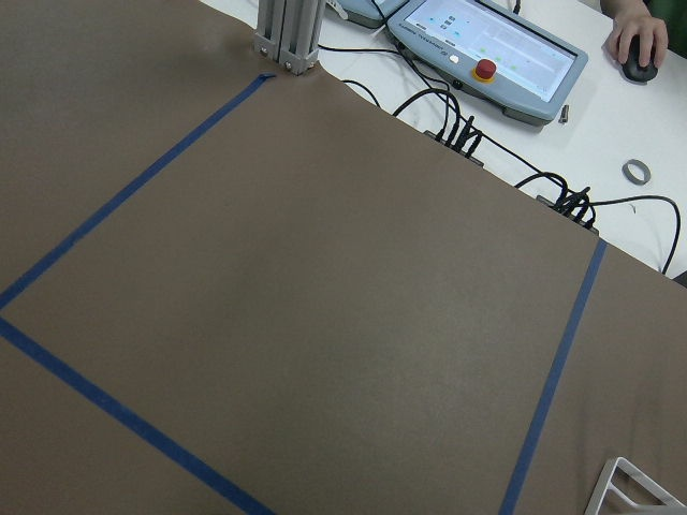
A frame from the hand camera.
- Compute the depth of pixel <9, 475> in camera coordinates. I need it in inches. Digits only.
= 12.2
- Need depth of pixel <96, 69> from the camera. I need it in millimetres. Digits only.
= 497
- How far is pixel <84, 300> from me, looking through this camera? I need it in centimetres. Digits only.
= 37.7
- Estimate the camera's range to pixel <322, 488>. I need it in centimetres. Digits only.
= 34.5
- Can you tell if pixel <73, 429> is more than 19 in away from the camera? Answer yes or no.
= No.
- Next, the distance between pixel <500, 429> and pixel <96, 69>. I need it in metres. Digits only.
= 0.506
